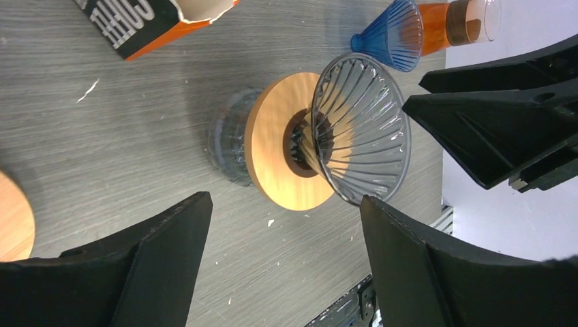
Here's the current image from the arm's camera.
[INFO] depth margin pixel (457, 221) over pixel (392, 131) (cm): 54.8
